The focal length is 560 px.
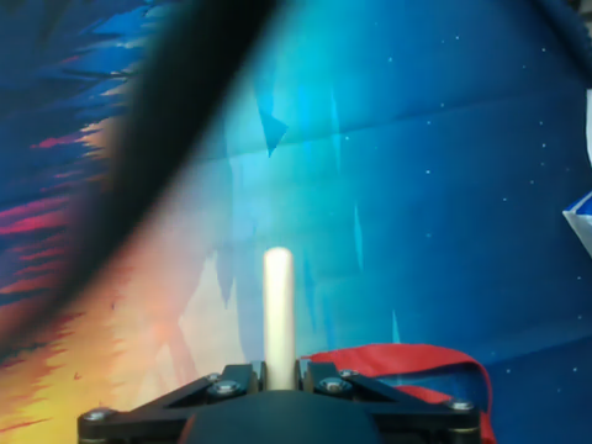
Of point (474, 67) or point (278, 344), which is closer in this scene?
point (278, 344)

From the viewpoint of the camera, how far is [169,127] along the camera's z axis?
0.440 meters

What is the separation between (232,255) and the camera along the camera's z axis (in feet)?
1.469

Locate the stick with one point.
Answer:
(279,308)

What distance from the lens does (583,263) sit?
0.475 meters

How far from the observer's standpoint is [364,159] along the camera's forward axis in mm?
455

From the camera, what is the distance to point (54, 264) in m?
0.435

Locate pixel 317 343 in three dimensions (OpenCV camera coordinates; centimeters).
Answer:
(1.8, 9.9, 45.6)

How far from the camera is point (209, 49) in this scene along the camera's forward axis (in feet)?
1.445

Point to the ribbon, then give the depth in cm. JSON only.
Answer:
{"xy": [422, 364], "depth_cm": 45.9}

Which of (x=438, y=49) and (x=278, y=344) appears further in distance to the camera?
(x=438, y=49)

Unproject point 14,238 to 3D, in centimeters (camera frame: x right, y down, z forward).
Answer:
(-21.8, 1.3, 43.1)

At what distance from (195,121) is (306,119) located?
89 mm

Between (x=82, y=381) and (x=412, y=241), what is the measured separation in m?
0.287

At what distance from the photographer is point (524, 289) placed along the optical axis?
1.545 ft

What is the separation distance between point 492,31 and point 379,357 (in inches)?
11.15

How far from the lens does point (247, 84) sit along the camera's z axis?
0.444 metres

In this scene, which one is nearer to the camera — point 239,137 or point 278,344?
point 278,344

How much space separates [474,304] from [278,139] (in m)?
0.212
